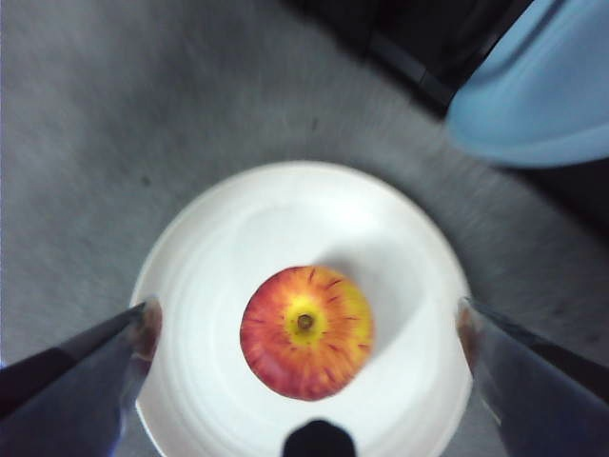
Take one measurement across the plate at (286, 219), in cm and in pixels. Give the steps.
Physical size ≈ 16.1 cm
Edge pixels: (301, 162), (301, 425)
Size in pixels = 425 - 162 = 263 px
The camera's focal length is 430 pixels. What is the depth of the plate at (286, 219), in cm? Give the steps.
Distance from the camera = focal length × physical size / size in pixels = 430 × 16.1 / 263 = 26.3 cm
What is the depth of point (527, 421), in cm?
10.0
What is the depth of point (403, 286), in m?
0.27
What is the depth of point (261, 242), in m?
0.28
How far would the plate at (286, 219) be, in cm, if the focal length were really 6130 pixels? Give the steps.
Distance from the camera = focal length × physical size / size in pixels = 6130 × 16.1 / 263 = 375.3 cm
